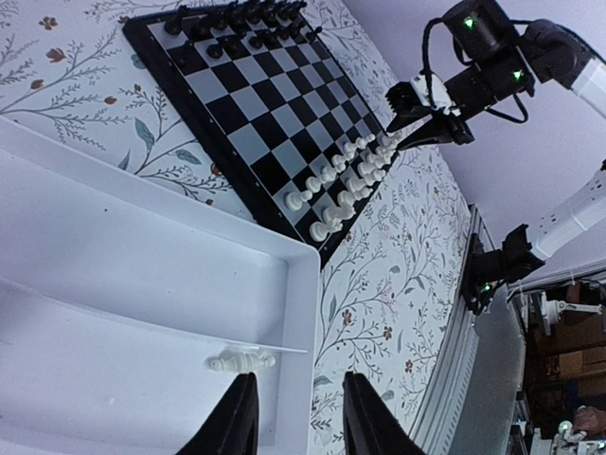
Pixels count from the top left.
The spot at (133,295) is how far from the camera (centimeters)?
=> Along the camera's viewing axis, the spot at (133,295) is 18.2 cm out.
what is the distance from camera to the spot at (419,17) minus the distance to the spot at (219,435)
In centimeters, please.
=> Depth-wise, the spot at (419,17) exceeds the spot at (219,435) by 49.8 cm.
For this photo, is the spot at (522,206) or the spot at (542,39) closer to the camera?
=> When the spot at (522,206) and the spot at (542,39) are compared by distance to the camera, the closer is the spot at (542,39).
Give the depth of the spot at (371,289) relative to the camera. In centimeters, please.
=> The spot at (371,289) sits 34.9 cm from the camera.
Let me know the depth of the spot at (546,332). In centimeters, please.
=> The estimated depth of the spot at (546,332) from the camera is 109.2 cm.
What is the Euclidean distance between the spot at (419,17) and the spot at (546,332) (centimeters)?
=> The distance separating the spot at (419,17) and the spot at (546,332) is roughly 135.6 cm.
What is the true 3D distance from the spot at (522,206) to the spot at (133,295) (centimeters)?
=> The distance separating the spot at (522,206) and the spot at (133,295) is roughly 82.9 cm.
